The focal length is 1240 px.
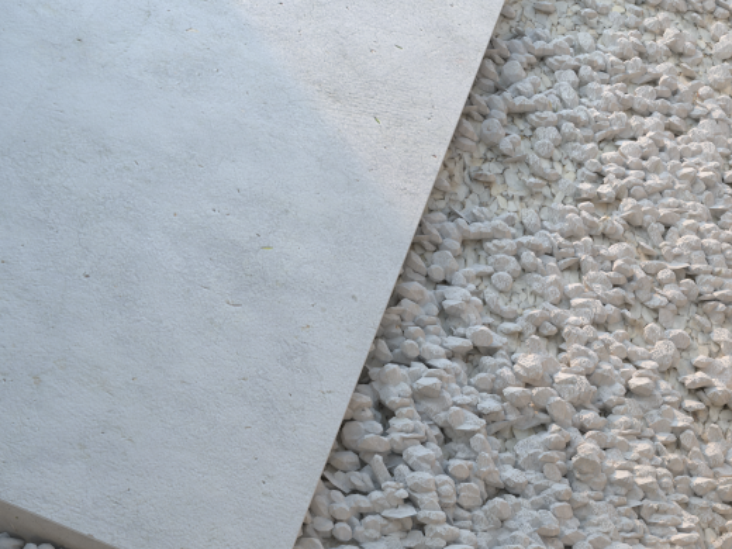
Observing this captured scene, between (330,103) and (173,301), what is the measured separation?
65cm

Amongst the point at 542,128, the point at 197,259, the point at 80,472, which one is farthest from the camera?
the point at 542,128

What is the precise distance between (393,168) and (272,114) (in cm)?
27

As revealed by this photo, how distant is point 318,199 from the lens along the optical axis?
8.12ft

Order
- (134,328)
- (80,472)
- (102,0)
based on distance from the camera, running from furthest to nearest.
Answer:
(102,0) → (134,328) → (80,472)

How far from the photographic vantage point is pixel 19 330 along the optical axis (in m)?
2.08

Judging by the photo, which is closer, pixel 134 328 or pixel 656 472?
pixel 134 328

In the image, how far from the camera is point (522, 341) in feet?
8.34

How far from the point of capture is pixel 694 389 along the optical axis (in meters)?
2.59

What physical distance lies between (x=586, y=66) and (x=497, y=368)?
97 centimetres

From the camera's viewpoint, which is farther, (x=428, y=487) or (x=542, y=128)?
(x=542, y=128)

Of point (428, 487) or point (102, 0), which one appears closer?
point (428, 487)

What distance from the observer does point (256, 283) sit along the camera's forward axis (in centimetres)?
229

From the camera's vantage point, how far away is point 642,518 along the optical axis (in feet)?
7.68

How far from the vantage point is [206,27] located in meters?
2.70

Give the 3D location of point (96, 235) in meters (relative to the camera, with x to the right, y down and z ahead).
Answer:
(-0.49, -0.07, 2.26)

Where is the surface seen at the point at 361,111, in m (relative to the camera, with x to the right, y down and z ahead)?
(-0.01, -0.33, 2.67)

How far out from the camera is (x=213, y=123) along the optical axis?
8.29ft

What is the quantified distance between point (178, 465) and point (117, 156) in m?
0.68

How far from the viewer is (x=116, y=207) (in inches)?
91.1

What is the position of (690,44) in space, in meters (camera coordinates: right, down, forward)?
(0.80, -0.56, 3.29)

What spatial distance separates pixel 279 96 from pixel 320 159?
7.1 inches

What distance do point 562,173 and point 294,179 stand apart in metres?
0.71
